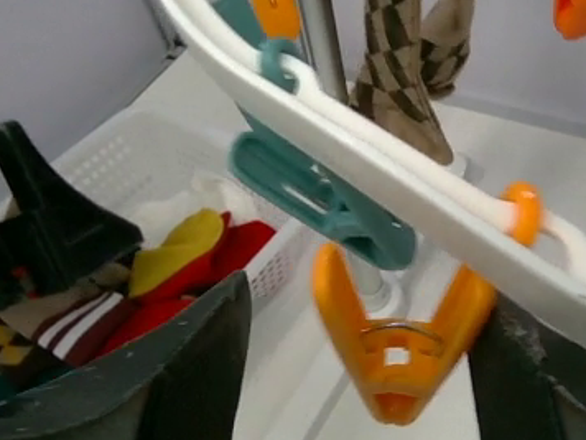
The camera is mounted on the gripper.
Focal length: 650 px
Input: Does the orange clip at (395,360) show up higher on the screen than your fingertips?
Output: no
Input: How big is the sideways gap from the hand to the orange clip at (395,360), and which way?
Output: 0.3 in right
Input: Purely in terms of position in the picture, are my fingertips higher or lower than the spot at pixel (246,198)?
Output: lower
